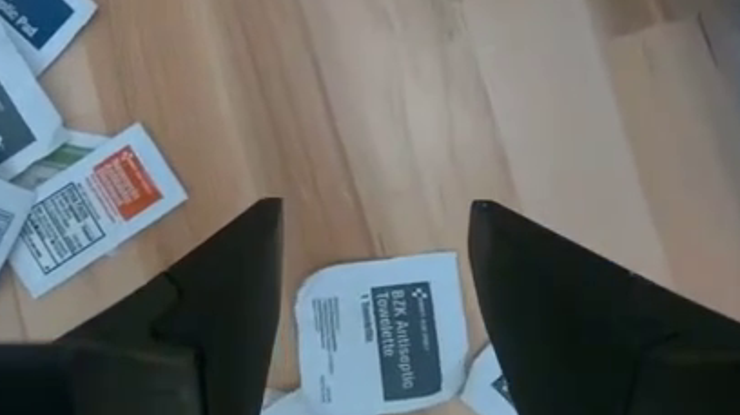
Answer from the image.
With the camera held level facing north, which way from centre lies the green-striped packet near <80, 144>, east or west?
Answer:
West
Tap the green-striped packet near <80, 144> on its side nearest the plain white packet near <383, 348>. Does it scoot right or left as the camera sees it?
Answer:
Left
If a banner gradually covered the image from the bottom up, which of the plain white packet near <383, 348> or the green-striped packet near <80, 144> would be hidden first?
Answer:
The plain white packet
